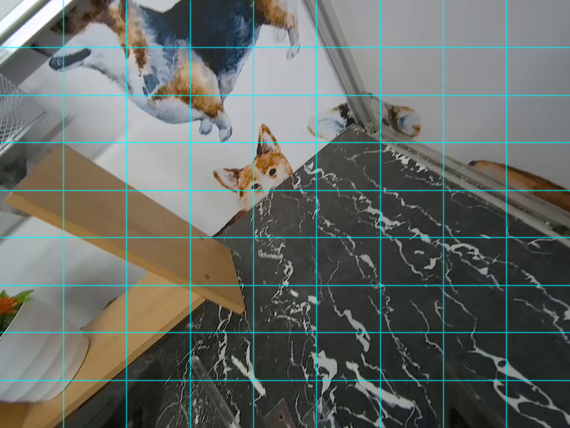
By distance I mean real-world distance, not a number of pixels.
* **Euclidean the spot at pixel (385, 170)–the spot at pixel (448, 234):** 15.3 cm
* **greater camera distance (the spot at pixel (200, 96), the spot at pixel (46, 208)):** the spot at pixel (200, 96)
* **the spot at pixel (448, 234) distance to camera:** 32.4 cm
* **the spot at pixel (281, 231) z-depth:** 50.3 cm
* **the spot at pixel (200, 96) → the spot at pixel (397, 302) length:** 45.0 cm
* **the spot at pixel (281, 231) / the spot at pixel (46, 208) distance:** 31.4 cm
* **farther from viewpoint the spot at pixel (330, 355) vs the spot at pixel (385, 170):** the spot at pixel (385, 170)
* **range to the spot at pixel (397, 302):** 31.4 cm
